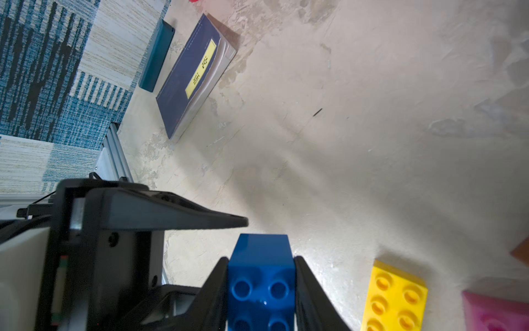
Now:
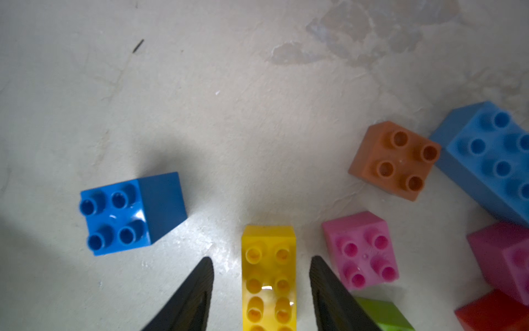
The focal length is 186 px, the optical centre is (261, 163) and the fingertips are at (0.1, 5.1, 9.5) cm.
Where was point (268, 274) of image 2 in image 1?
[394, 306]
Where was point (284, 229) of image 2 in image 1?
[415, 278]
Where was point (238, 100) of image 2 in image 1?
[387, 158]
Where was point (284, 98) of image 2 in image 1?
[436, 164]
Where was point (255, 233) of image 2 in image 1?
[384, 268]
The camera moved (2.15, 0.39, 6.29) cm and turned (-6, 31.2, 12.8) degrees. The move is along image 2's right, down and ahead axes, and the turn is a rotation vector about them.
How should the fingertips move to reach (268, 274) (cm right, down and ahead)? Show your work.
Match in image 1: (394, 306)
Lens distortion: small, but non-square pixels can throw off triangulation
Depth ≈ 10.7 cm
Right of the camera ≈ 0.4 cm
Down from the camera ≈ 5.9 cm
From the fingertips = (right, down, depth) − fingertips = (0.4, 5.9, 10.7) − (0.1, 5.1, 9.5) = (0.3, 0.8, 1.2) cm
Between the fingers? maybe
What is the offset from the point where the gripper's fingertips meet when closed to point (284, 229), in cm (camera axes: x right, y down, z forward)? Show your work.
Match in image 1: (415, 278)
Lens distortion: small, but non-square pixels can throw off triangulation
Depth ≈ 11.9 cm
Right of the camera ≈ 1.5 cm
Down from the camera ≈ 3.9 cm
From the fingertips = (right, down, depth) − fingertips = (1.5, 3.9, 11.9) − (0.1, 5.1, 9.5) = (1.4, -1.2, 2.4) cm
Between the fingers? no
